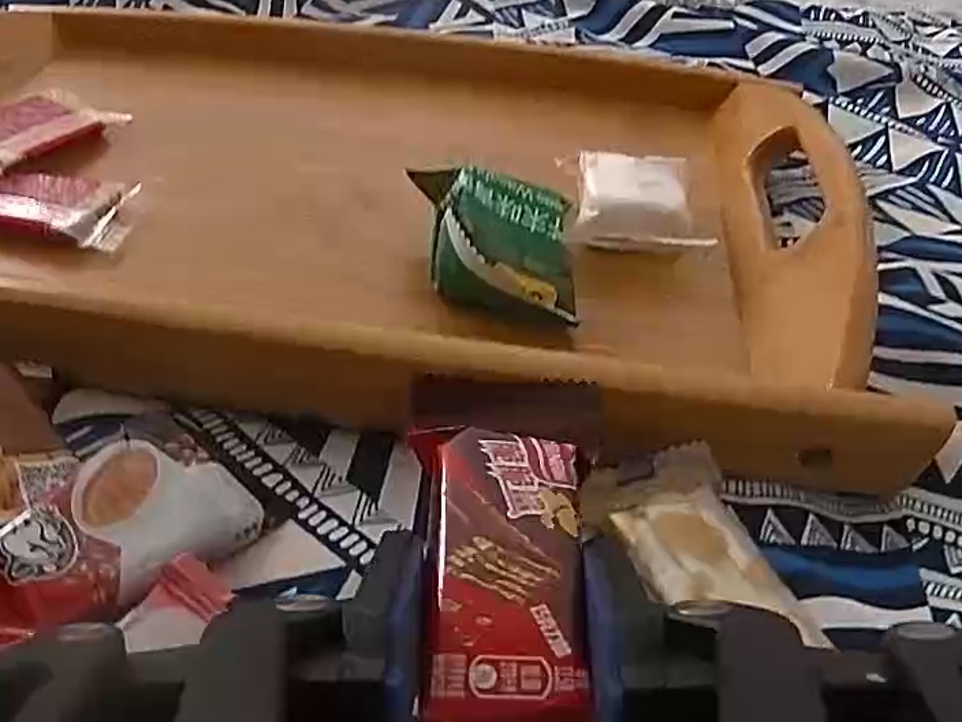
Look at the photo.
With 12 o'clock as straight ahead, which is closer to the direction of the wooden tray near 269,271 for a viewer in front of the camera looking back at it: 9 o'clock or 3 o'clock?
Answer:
3 o'clock
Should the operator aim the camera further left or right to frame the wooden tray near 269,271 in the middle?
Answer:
left
